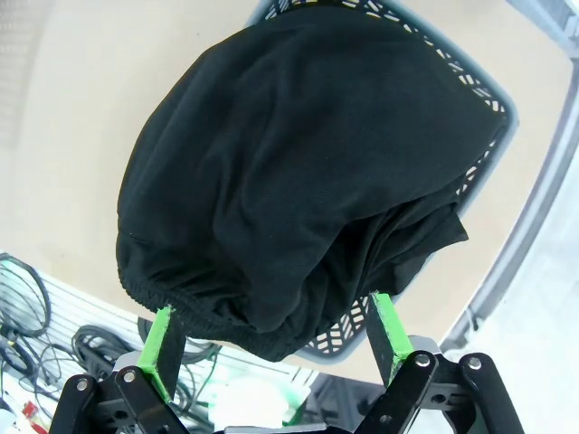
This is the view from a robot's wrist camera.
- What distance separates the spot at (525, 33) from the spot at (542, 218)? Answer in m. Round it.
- 1.38 m
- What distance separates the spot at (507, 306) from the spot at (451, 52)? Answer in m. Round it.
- 1.56 m
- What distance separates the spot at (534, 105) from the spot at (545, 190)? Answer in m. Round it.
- 1.32 m
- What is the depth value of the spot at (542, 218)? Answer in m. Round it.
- 1.28 m
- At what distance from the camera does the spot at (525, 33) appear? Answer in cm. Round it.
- 29 cm
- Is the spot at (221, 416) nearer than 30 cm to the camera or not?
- Nope
